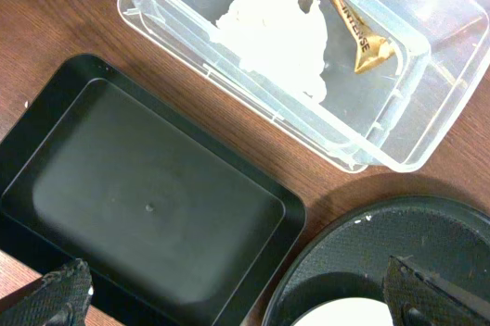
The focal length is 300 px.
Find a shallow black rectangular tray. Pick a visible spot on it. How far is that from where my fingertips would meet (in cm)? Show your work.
Where the fingertips would meet: pixel (237, 274), depth: about 9.5 cm
Shallow black rectangular tray: pixel (108, 186), depth: about 30.6 cm
Forward = object depth - fingertip depth = 30.6 - 9.5 = 21.1 cm
Right of the fingertips: about -13.4 cm
Down from the fingertips: about -1.4 cm
Straight-line distance = sqrt(forward^2 + right^2 + down^2) = sqrt(21.1^2 + (-13.4)^2 + (-1.4)^2) = 25.0 cm
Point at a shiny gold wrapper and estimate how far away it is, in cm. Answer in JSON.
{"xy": [374, 47], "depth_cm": 32.2}
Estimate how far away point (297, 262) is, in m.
0.316
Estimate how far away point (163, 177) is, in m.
0.314
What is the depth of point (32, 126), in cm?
28.0
